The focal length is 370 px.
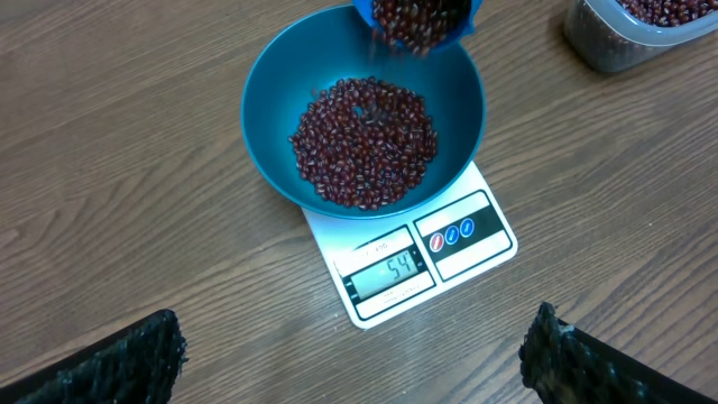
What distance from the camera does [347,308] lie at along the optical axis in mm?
291

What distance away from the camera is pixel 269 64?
0.883 feet

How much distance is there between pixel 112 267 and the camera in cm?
32.2

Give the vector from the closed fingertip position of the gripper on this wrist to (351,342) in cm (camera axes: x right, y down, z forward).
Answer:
(-0.6, 8.1, 20.2)

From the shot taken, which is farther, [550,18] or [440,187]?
[550,18]

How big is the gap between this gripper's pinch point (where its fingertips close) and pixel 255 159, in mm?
168

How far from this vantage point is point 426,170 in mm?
293

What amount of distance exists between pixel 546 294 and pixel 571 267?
3.3 centimetres

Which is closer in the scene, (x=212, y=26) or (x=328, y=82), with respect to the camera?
(x=328, y=82)

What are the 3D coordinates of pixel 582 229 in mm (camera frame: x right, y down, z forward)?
(196, 24, 319)

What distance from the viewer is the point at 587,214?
12.72 inches

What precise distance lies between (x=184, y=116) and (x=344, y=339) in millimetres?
267

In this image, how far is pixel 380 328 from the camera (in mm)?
300

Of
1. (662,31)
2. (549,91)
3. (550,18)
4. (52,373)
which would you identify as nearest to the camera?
(52,373)

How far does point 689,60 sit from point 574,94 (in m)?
0.127

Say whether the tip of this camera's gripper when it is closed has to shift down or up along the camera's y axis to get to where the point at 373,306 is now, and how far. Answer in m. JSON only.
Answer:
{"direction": "down", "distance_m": 0.049}

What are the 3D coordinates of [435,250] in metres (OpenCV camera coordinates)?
(0.062, 0.040, 0.301)

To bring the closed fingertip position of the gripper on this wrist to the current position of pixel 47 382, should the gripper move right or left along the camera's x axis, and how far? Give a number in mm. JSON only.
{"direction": "left", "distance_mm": 50}

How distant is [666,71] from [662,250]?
188mm

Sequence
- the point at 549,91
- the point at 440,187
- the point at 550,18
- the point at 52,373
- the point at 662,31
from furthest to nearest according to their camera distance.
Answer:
the point at 550,18 > the point at 549,91 > the point at 662,31 > the point at 440,187 > the point at 52,373

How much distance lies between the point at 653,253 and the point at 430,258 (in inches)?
7.73

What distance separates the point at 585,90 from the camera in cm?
36.1

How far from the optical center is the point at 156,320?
0.280 feet

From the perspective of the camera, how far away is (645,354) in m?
0.289

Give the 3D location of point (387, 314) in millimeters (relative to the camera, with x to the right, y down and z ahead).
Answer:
(22, 89, 289)

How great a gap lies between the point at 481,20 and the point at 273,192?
287mm
